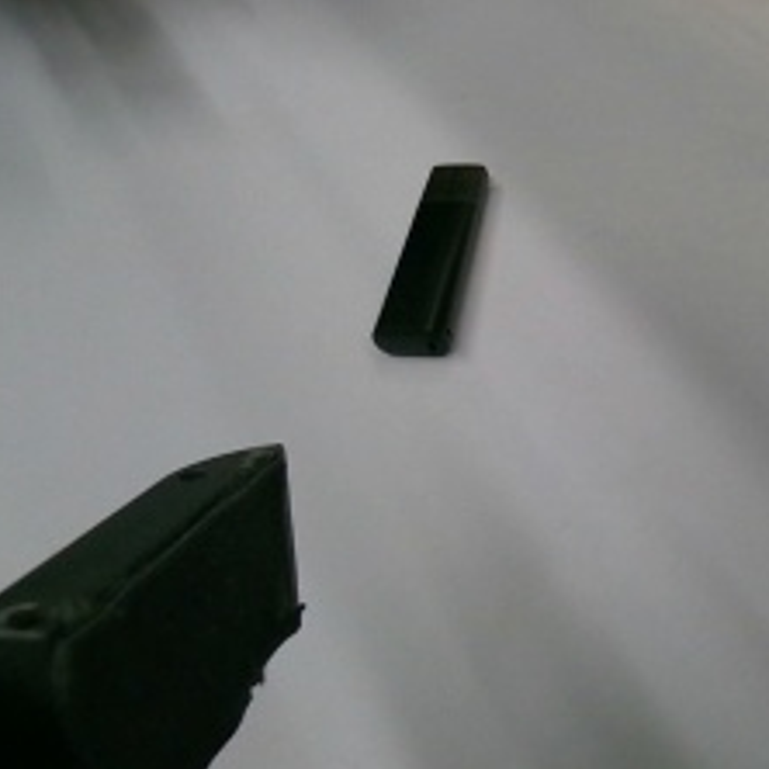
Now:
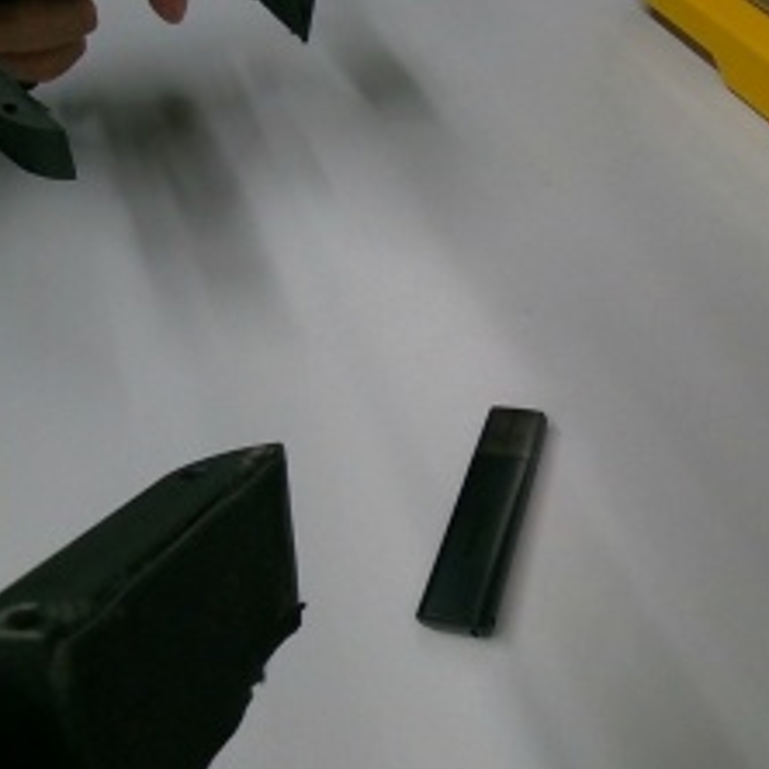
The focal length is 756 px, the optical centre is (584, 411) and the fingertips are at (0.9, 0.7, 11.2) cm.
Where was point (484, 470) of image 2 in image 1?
[430, 217]
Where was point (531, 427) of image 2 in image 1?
[473, 178]
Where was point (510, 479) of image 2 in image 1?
[456, 221]
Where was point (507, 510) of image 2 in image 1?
[455, 243]
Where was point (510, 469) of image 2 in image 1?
[456, 213]
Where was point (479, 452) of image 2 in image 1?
[424, 202]
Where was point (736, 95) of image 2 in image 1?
out of view
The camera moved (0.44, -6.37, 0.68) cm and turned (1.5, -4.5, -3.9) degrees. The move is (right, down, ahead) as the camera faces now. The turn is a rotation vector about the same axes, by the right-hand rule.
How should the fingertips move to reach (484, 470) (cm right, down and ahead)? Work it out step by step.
Same point in image 1: (430, 217)
Lens distortion: small
Without the rotation = (430, 217) rotated by (-1.5, 4.5, 3.9) degrees = (504, 232)
Disparity in y = 232 - 470 = -238 px
Pixels from centre = 232 - 411 = -179 px
Depth = (focal length * move down - pixels from centre * move ahead) / disparity = (756 * (-6.37) - (-179) * 0.68) / (-238) = (-4815.72 - (-121.72)) / (-238) = -4694 / (-238) = 19.7 cm
Right of the camera = (x - centre x) * depth / focal length = (484 - 584) * 19.7 / 756 = -2.6 cm
Down from the camera = (y - centre y) * depth / focal length = (470 - 411) * 19.7 / 756 = 1.5 cm
From the fingertips = (right, down, depth) - fingertips = (-2.6, 1.5, 19.7) - (0.9, 0.7, 11.2) = (-3.5, 0.8, 8.5) cm
If I closed now, would that point be between the fingertips? no
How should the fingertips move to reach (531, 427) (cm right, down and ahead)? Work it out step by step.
Same point in image 1: (473, 178)
Lens distortion: small
Without the rotation = (473, 178) rotated by (-1.5, 4.5, 3.9) degrees = (549, 196)
Disparity in y = 196 - 427 = -231 px
Pixels from centre = 196 - 411 = -215 px
Depth = (focal length * move down - pixels from centre * move ahead) / disparity = (756 * (-6.37) - (-215) * 0.68) / (-231) = (-4815.72 - (-146.2)) / (-231) = -4669.52 / (-231) = 20.2 cm
Right of the camera = (x - centre x) * depth / focal length = (531 - 584) * 20.2 / 756 = -1.4 cm
Down from the camera = (y - centre y) * depth / focal length = (427 - 411) * 20.2 / 756 = 0.4 cm
From the fingertips = (right, down, depth) - fingertips = (-1.4, 0.4, 20.2) - (0.9, 0.7, 11.2) = (-2.3, -0.3, 9.0) cm
If I closed now, would that point be between the fingertips? no
